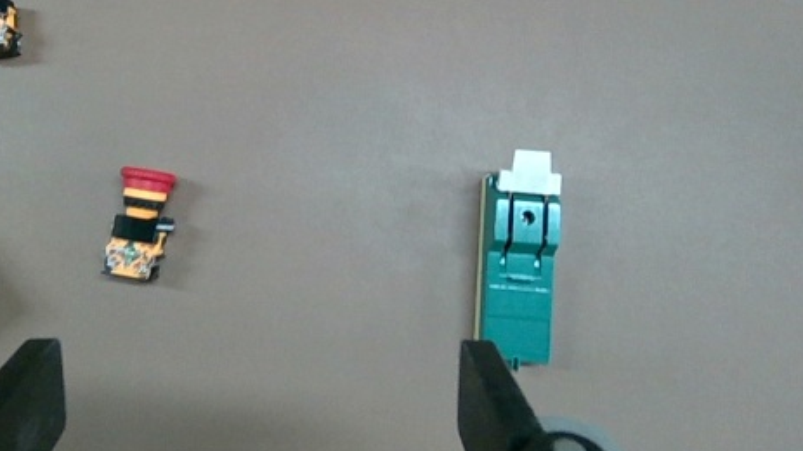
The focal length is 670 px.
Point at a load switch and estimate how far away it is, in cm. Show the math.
Position in the image: (521, 271)
Edge pixels: (477, 256), (554, 261)
Size in the image = sqrt((554 - 477)^2 + (261 - 256)^2) = 77 px
Actual size: about 4.9 cm
Distance from the camera = focal length * actual size / size in the image = 670 * 4.9 / 77 = 42.6 cm
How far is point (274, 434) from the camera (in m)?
0.450
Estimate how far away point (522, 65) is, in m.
0.489
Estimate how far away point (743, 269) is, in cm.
45.3
